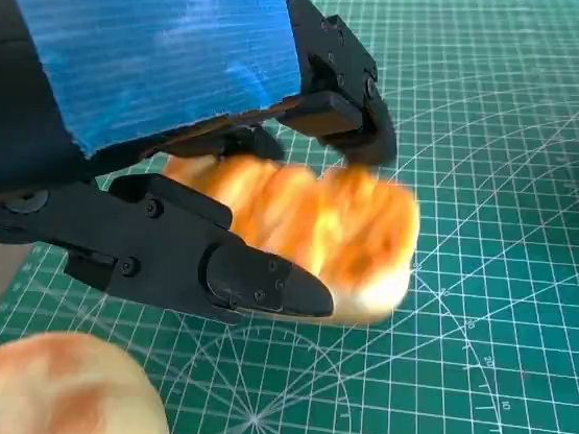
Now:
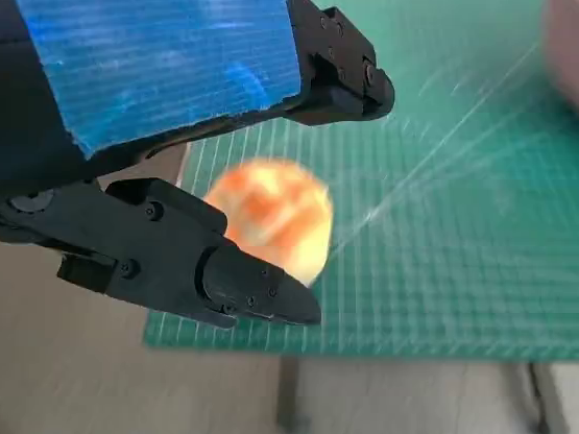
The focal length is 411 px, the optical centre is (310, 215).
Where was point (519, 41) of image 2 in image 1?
[535, 119]
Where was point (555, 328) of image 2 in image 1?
out of view
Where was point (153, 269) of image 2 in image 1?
on the gripper
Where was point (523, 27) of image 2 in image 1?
[543, 98]
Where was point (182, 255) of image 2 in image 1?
on the gripper
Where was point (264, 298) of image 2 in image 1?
on the gripper
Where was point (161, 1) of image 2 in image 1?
on the gripper
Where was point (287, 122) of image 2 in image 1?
hidden
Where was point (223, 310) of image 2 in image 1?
on the gripper
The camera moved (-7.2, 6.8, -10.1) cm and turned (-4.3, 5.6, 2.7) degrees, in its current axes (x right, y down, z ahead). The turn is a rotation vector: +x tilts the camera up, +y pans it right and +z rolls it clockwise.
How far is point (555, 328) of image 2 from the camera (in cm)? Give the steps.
Same point in image 1: out of view, so can't triangulate
Estimated depth ~ 21.3 cm
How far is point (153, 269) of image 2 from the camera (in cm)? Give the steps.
Same point in image 1: it moves with the camera, so can't triangulate
Estimated depth ~ 8.4 cm
